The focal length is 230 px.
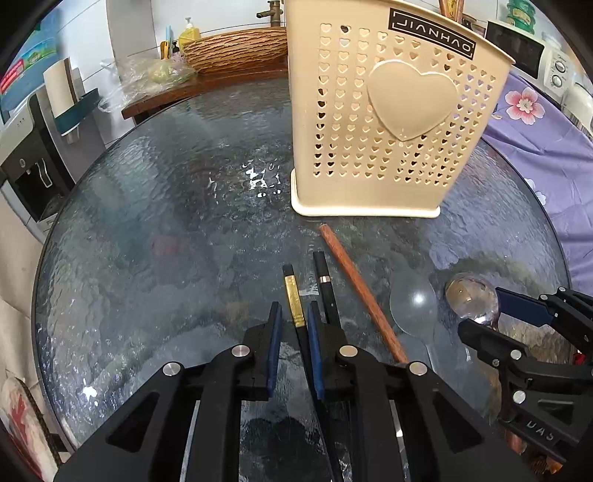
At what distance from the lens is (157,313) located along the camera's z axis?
0.131 metres

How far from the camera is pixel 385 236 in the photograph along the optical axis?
0.166 meters

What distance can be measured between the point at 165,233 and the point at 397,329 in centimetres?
18.9

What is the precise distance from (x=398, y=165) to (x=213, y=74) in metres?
0.719

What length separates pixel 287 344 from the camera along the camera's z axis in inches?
4.82

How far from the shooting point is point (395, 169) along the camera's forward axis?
13.8cm

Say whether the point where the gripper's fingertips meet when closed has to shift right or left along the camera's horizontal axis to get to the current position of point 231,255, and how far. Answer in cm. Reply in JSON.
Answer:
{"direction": "left", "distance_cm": 4.5}

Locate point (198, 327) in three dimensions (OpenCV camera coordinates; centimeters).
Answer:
(-6.1, 4.9, 12.7)

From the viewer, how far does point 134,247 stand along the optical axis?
0.161m

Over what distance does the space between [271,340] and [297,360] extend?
41mm

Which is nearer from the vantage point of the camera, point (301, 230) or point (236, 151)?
point (301, 230)

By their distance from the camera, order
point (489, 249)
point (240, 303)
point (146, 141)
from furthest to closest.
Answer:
point (146, 141) > point (489, 249) > point (240, 303)

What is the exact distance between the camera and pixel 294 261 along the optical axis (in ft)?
0.504

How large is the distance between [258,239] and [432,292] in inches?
5.18

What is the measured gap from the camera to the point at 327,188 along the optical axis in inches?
6.17

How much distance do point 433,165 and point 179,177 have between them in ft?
0.775

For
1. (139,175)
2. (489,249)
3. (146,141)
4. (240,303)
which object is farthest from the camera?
(146,141)

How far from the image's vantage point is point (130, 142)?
0.934 feet

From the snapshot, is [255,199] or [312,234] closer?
[312,234]

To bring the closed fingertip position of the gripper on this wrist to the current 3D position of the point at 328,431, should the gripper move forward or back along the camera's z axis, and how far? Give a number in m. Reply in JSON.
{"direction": "back", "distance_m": 0.039}

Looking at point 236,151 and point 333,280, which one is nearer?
point 333,280

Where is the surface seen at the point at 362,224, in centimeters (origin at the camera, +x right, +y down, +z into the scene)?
(5.2, -1.9, 17.2)

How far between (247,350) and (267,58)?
0.780m

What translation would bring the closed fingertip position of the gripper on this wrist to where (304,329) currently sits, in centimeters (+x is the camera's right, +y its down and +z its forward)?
(0.5, 1.2, -0.5)

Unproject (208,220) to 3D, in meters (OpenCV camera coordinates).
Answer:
(-0.072, -0.024, 0.176)

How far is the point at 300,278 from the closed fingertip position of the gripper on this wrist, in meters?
0.023

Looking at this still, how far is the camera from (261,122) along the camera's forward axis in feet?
0.914
